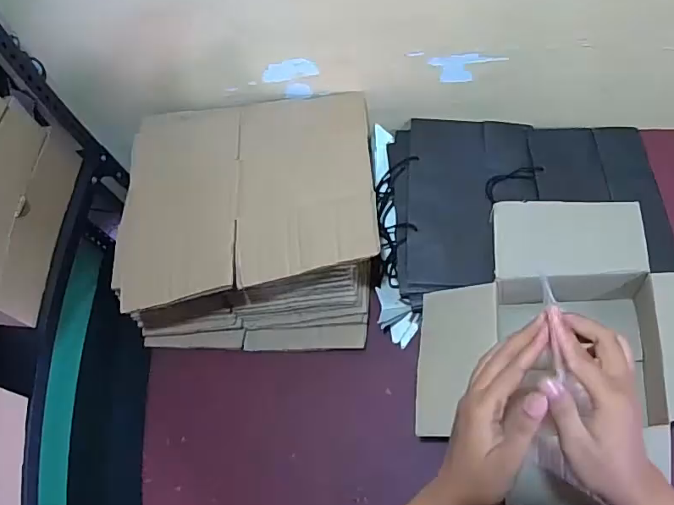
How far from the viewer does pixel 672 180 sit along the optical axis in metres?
0.723

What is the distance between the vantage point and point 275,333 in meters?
0.773

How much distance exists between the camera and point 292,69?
0.768 metres

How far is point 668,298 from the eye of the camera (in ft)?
1.766

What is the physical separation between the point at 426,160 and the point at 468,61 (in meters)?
0.176

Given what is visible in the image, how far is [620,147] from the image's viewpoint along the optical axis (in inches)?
29.96

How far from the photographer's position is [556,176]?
29.61 inches

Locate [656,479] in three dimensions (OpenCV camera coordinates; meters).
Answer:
(0.226, 0.178, 0.309)

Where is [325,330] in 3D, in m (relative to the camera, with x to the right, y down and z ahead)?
(-0.019, 0.112, 0.753)

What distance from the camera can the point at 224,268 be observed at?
2.275 ft

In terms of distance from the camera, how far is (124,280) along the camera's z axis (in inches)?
29.38

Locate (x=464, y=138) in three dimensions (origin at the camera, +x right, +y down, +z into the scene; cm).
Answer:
(20.6, -18.8, 82.2)

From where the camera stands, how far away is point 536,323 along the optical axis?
0.371m

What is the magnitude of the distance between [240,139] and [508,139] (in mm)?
437
